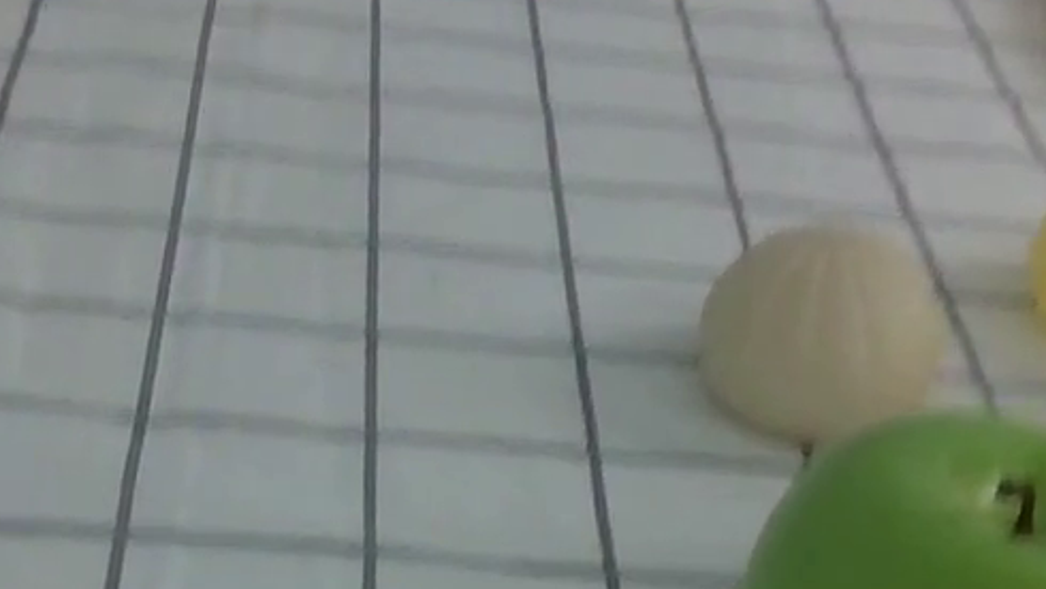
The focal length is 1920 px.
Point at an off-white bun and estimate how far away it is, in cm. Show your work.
Location: (818, 314)
Edges: (701, 335), (942, 335)
Apparent size = 942 - 701 = 241 px
Actual size: about 5.2 cm
Distance from the camera = focal length * actual size / apparent size = 1920 * 5.2 / 241 = 41.4 cm
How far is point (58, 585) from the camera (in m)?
0.359
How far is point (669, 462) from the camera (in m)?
0.413
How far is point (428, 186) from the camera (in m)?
0.496
